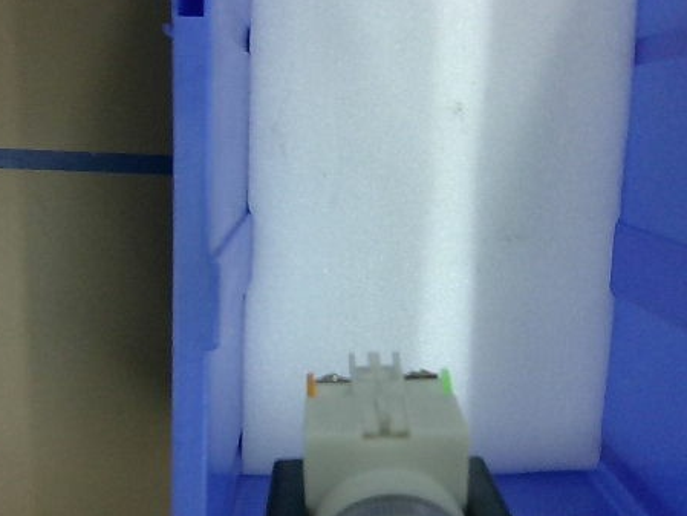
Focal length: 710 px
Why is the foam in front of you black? The foam isn't black; it's white.
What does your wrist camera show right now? I'm looking down into a blue plastic bin lined with white foam, with my pale gripper at the bottom of the view and a brown surface with a dark stripe to the left.
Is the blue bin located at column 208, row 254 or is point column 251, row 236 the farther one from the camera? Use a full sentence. Comparing point column 251, row 236 and the blue bin located at column 208, row 254, the more distant object is point column 251, row 236.
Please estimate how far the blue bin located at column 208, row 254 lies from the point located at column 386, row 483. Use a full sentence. The straight-line distance between the blue bin located at column 208, row 254 and the point located at column 386, row 483 is 12.9 cm.
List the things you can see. Blue bin, white foam, gripper, brown surface with dark stripe
